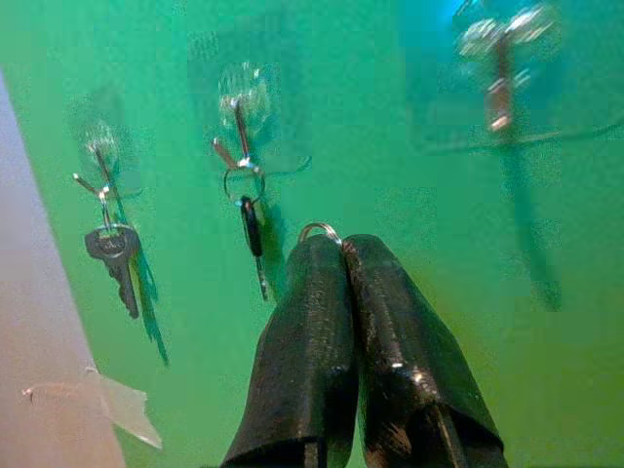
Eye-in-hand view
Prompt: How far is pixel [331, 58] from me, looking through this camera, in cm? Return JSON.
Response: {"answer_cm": 12.6}

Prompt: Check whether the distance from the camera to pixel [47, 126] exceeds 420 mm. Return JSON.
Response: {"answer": false}

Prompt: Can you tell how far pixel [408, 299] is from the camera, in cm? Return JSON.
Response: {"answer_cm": 7.1}

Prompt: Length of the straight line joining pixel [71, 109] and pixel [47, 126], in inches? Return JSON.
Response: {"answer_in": 1.3}

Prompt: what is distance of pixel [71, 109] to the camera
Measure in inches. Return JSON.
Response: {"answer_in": 8.6}

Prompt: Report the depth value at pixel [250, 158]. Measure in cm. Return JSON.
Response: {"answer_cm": 15.5}

